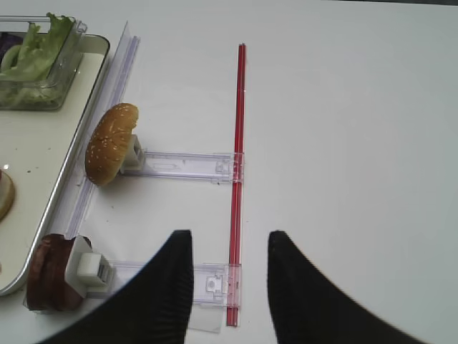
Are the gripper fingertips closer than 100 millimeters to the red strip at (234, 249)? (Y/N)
N.
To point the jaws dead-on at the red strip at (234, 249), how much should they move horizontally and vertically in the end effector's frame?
Right by 5 millimeters and down by 136 millimeters.
